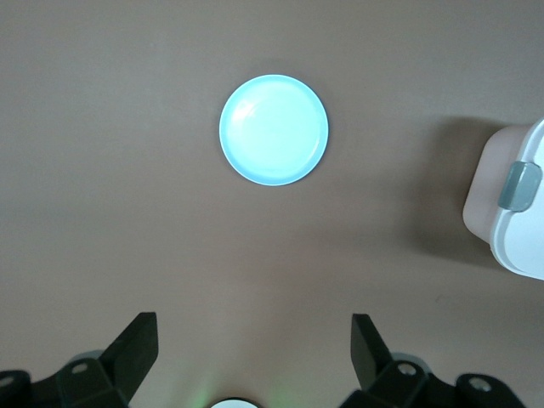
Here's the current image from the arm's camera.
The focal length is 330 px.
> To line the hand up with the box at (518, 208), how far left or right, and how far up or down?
Right: 33.5 cm, then up: 3.7 cm
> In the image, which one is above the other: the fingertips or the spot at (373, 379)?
The fingertips
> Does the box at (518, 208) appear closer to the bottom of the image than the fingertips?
No
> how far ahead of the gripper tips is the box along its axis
Approx. 27.6 cm
